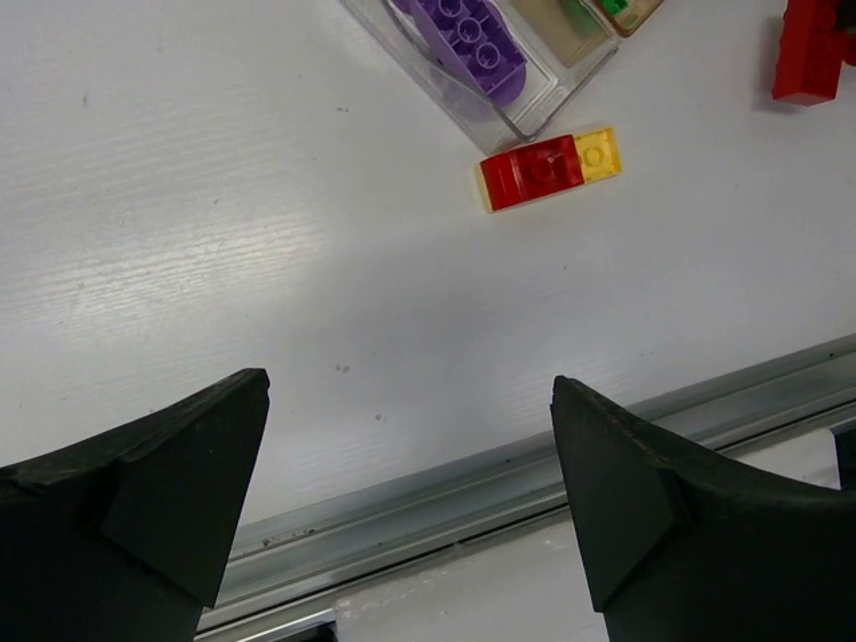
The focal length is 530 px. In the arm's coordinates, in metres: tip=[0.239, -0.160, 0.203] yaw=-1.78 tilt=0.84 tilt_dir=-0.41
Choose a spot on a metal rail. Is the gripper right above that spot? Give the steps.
Metal rail: at (535, 483)
Spot straight below the gripper: (354, 331)
Gap right in the picture ≈ 0.130 m
Gap up in the picture ≈ -0.111 m
Picture right, in the arm's axes = (cos(yaw), sin(yaw)) = (cos(-1.78), sin(-1.78)) = (-0.208, -0.978)
Picture up, in the arm's axes = (-sin(yaw), cos(yaw)) = (0.978, -0.208)
Move = gap right × picture right + gap up × picture up = 0.130 × (-0.208, -0.978) + (-0.111) × (0.978, -0.208) = (-0.136, -0.104) m
New position = tip + move = (0.239, -0.160) + (-0.136, -0.104) = (0.103, -0.264) m
Length of the move = √((-0.136)² + (-0.104)²) = 0.171 m
Lined up (within 0.02 m)? 0.171 ≥ 0.02, so no
